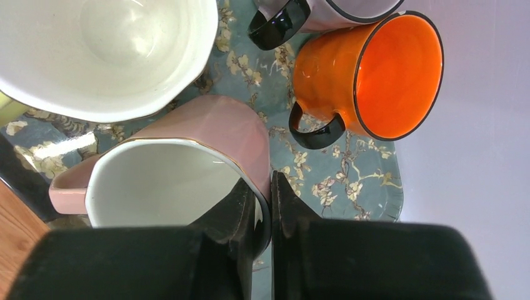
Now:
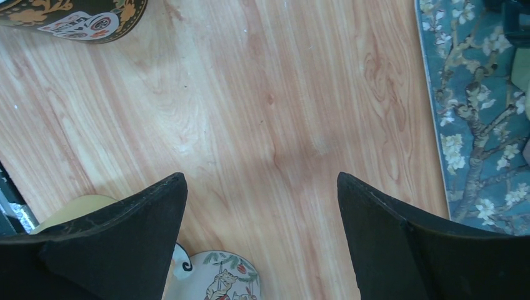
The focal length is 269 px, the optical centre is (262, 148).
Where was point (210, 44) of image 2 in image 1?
out of view
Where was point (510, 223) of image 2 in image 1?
hidden
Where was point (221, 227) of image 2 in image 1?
out of view
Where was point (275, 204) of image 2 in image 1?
out of view
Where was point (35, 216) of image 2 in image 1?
out of view
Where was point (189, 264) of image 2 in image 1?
out of view
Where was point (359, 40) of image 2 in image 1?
out of view
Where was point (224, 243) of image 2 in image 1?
out of view
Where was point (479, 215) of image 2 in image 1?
hidden
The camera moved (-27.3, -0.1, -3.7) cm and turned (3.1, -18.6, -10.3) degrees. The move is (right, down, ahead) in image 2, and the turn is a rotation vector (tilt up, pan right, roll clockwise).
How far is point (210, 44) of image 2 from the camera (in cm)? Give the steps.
In image 1: out of view, so can't triangulate
Depth ≈ 23.3 cm
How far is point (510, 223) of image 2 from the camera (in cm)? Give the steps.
In image 1: hidden, so can't triangulate
Depth ≈ 28.8 cm
